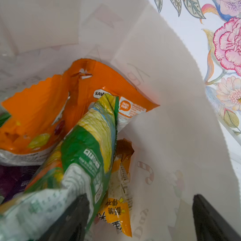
The lateral shift required before the jaws line up with the orange packet at 40,116 is 7.9cm to the left.
Seen from the camera, the orange packet at 40,116 lies at a depth of 11.6cm.
